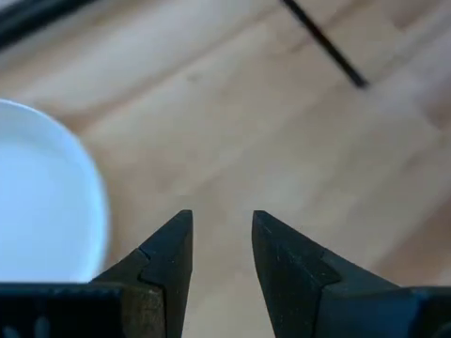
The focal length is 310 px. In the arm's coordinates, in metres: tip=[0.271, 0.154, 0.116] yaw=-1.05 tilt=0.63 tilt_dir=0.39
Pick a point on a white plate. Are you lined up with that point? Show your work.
White plate: at (4, 214)
Where the gripper would land, going straight down: (197, 241)
Offset right in the image ≈ -0.142 m
Offset up in the image ≈ 0.018 m
Image right, in the arm's axes = (cos(yaw), sin(yaw)) = (cos(-1.05), sin(-1.05)) = (0.498, -0.867)
Image up, in the arm's axes = (-sin(yaw), cos(yaw)) = (0.867, 0.498)
Move = offset right · image right + offset up · image up = -0.142 · (0.498, -0.867) + 0.018 · (0.867, 0.498) = (-0.055, 0.132) m
New position = tip + move = (0.271, 0.154) + (-0.055, 0.132) = (0.216, 0.286) m
Distance to move = √((-0.055)² + 0.132²) = 0.143 m
Lined up (within 0.02 m)? 0.143 ≥ 0.02, so no
